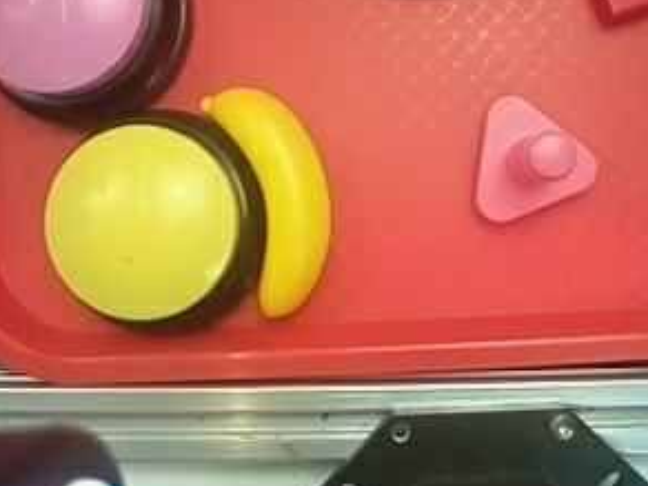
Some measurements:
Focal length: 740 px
* **distance from camera to the red tray @ (409, 56):** 289mm
* **the small bright pink toy bolt @ (531, 158) depth:** 233mm
* **depth of the pink button @ (65, 3):** 271mm
